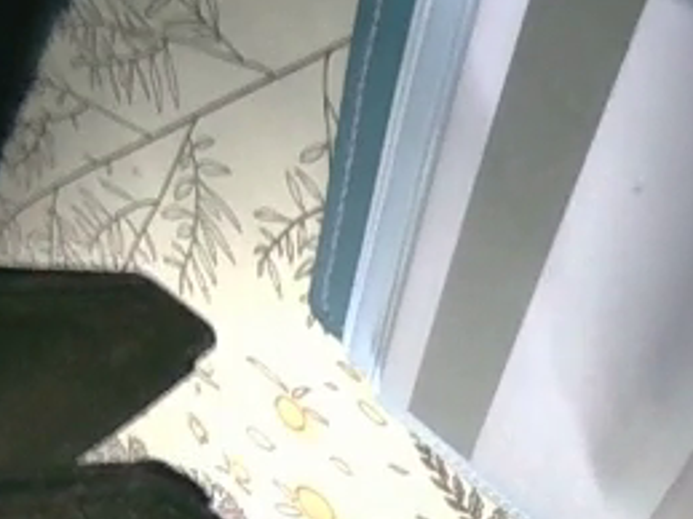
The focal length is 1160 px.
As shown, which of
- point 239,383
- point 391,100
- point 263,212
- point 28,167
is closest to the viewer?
point 391,100

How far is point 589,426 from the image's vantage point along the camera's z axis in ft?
0.51

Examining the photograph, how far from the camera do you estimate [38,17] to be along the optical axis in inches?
6.04

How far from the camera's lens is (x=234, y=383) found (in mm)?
248

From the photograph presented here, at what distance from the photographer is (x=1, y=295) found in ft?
0.45

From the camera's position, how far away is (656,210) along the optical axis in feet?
0.42

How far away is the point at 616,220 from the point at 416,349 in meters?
0.05

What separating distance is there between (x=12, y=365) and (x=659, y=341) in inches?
2.89

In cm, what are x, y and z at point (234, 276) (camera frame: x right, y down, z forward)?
(-1.9, 0.4, 22.8)

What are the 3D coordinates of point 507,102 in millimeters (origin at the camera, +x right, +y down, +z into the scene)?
(19, -19, 140)

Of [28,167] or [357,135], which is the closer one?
[357,135]

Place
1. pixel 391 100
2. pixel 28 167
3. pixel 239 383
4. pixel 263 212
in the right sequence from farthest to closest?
1. pixel 28 167
2. pixel 239 383
3. pixel 263 212
4. pixel 391 100

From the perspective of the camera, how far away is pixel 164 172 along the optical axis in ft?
0.75

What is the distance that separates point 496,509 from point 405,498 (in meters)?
0.03

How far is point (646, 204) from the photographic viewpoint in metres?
0.13

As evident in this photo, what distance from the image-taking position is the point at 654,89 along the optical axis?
12.3 cm

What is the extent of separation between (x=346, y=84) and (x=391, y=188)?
0.070 feet

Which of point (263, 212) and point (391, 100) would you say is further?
point (263, 212)

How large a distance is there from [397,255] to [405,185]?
0.039ft

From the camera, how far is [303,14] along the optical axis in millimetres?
179

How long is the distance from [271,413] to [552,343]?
102mm

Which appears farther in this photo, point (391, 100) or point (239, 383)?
point (239, 383)

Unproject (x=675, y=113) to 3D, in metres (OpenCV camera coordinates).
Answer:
(0.035, -0.016, 0.122)
